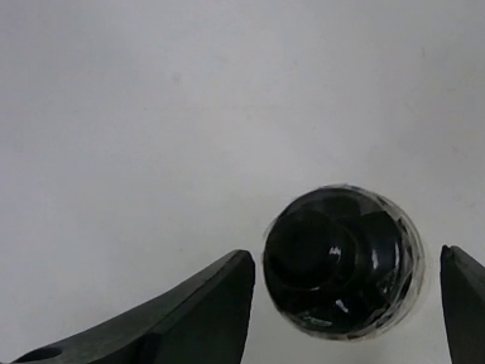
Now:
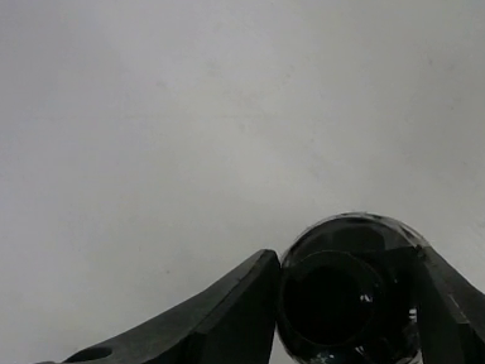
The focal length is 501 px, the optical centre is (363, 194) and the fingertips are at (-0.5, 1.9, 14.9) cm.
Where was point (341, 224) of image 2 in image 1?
[323, 193]
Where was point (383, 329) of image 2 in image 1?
[359, 284]
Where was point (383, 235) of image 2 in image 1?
[359, 202]
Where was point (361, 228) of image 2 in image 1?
[340, 197]
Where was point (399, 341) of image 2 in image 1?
[373, 295]
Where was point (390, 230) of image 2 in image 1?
[366, 198]
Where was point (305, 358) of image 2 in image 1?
[291, 311]
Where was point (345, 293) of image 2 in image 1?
[317, 247]
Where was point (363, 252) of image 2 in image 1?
[341, 217]
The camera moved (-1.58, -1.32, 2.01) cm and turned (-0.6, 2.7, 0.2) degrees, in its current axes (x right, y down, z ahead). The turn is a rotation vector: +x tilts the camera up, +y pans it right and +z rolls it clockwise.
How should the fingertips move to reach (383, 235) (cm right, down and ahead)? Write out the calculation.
Match in image 1: (359, 202)
Lens distortion: small
With the camera's turn undone = (359, 202) rotated by (0.6, -2.7, -0.2) degrees = (335, 197)
Disparity in x = 335 − 383 = -48 px
Pixels from centre = 335 − 363 = -28 px
Depth = (focal length × move right − pixels from centre × move ahead) ÷ disparity = (501 × (-1.58) − (-28) × 2.01) ÷ (-48) = (-791.58 − (-56.28)) ÷ (-48) = -735.3 ÷ (-48) = 15.3 cm
Right of the camera = (x − centre x) × depth ÷ focal length = (383 − 363) × 15.3 ÷ 501 = 0.6 cm
Down from the camera = (y − centre y) × depth ÷ focal length = (235 − 194) × 15.3 ÷ 501 = 1.3 cm
Offset = (right, down, depth) − fingertips = (0.6, 1.3, 15.3) − (-0.5, 1.9, 14.9) = (1.1, -0.6, 0.4) cm
Between the fingers? maybe
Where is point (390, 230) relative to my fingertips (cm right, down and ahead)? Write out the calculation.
Match in image 1: (366, 198)
Lens distortion: small
With the camera's turn undone = (366, 198) rotated by (0.6, -2.7, -0.2) degrees = (342, 193)
Disparity in x = 342 − 390 = -48 px
Pixels from centre = 342 − 363 = -21 px
Depth = (focal length × move right − pixels from centre × move ahead) ÷ disparity = (501 × (-1.58) − (-21) × 2.01) ÷ (-48) = (-791.58 − (-42.21)) ÷ (-48) = -749.37 ÷ (-48) = 15.6 cm
Right of the camera = (x − centre x) × depth ÷ focal length = (390 − 363) × 15.6 ÷ 501 = 0.8 cm
Down from the camera = (y − centre y) × depth ÷ focal length = (230 − 194) × 15.6 ÷ 501 = 1.1 cm
Offset = (right, down, depth) − fingertips = (0.8, 1.1, 15.6) − (-0.5, 1.9, 14.9) = (1.3, -0.8, 0.7) cm
Between the fingers? maybe
